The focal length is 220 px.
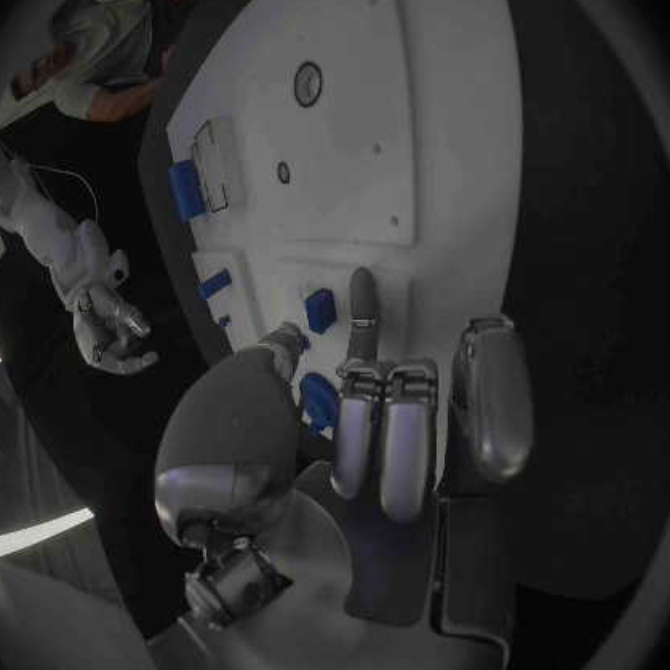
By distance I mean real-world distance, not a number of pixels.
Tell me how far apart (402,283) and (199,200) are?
0.26 metres

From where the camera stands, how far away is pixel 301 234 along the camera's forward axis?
0.15m

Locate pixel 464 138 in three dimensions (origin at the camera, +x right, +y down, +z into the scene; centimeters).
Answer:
(5.9, -7.1, 7.4)

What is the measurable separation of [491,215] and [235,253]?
231 millimetres

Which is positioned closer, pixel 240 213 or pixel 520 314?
pixel 520 314

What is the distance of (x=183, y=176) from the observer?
0.20 metres

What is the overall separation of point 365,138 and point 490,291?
0.294 ft

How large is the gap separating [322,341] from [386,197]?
13.0cm

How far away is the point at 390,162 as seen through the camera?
0.305 feet

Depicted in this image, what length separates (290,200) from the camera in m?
0.14

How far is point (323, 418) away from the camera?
23.8 cm

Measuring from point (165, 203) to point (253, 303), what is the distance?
1.075 ft

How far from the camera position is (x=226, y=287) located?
0.26 meters

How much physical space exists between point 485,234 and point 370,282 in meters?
0.07

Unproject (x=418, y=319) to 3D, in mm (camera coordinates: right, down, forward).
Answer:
(53, -8, 134)

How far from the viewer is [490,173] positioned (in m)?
0.07

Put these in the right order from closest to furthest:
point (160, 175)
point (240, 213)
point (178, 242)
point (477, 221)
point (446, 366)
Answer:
point (477, 221) → point (446, 366) → point (240, 213) → point (160, 175) → point (178, 242)

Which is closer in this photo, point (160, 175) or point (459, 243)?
point (459, 243)

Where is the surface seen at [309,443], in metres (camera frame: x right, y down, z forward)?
(-0.049, 0.168, 0.402)

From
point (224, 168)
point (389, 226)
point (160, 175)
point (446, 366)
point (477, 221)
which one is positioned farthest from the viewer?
point (160, 175)

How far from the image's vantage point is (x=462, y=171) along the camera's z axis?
3.21 inches

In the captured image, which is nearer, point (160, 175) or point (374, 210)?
point (374, 210)

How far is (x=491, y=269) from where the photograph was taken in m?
0.09
